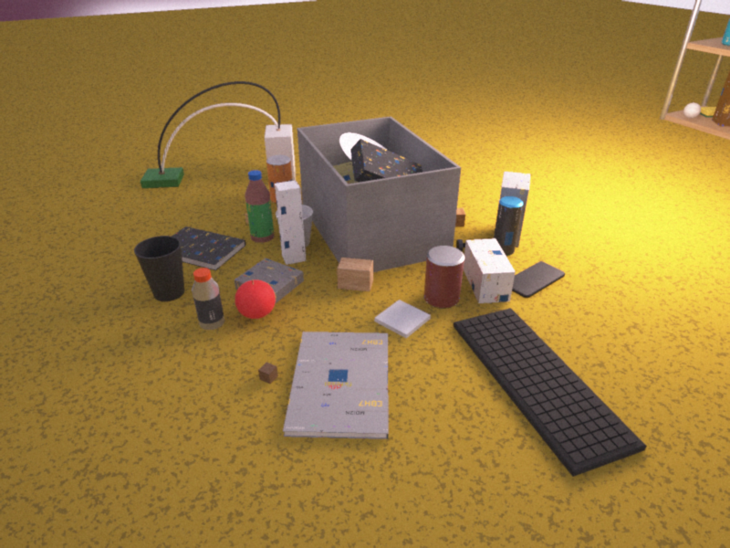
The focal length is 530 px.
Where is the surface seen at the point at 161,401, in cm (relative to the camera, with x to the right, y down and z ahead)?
(-33.7, 21.0, 87.5)

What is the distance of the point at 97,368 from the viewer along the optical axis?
940 mm

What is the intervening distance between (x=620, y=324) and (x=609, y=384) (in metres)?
0.18

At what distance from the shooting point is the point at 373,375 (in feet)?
2.97

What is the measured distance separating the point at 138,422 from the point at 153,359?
0.15 metres

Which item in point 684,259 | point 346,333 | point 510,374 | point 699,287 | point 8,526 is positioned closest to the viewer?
point 8,526

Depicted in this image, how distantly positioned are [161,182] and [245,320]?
0.72 m

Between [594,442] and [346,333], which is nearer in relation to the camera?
[594,442]

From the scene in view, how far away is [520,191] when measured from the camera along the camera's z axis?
1205 millimetres

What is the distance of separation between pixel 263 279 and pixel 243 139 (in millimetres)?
971

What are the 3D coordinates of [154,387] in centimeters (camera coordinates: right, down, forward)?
(-35.7, 19.3, 90.1)

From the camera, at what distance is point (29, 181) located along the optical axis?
161.9 centimetres

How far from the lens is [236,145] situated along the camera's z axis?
1870 millimetres

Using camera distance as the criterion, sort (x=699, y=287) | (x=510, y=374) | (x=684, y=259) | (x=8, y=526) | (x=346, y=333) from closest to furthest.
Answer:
(x=8, y=526)
(x=510, y=374)
(x=346, y=333)
(x=699, y=287)
(x=684, y=259)

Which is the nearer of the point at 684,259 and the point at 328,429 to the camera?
the point at 328,429

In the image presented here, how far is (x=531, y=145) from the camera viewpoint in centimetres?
186.1

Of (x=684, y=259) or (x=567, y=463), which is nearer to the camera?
(x=567, y=463)

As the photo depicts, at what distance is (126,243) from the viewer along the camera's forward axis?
1.30 m

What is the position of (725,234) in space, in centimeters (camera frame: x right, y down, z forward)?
(90.8, -10.0, 133.4)

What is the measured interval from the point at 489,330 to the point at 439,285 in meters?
0.13

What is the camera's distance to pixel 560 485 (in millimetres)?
743

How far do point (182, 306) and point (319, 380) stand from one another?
374mm

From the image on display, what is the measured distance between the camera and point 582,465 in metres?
0.75
